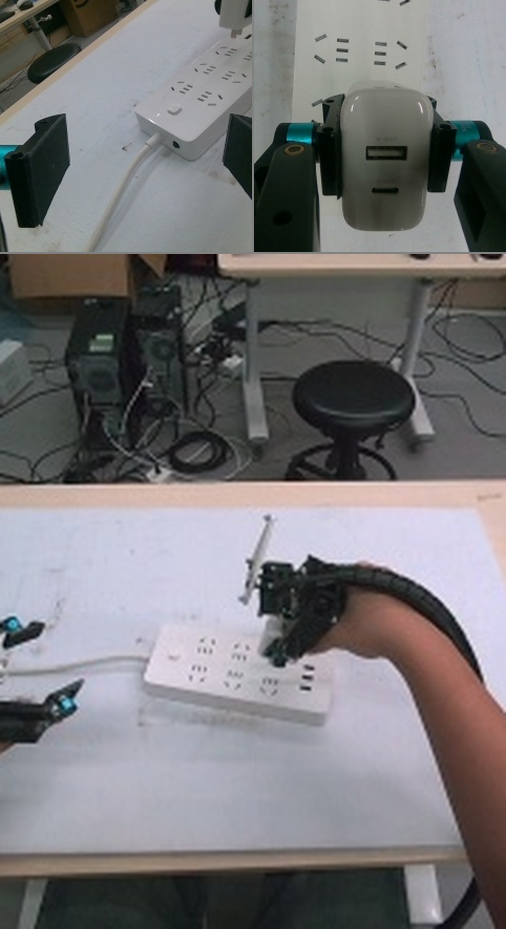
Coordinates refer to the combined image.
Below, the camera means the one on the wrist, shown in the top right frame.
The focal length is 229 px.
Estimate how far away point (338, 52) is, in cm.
14.9
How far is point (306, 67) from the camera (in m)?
0.148
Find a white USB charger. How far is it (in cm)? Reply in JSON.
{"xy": [384, 162], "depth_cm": 8.4}
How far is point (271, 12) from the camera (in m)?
0.171
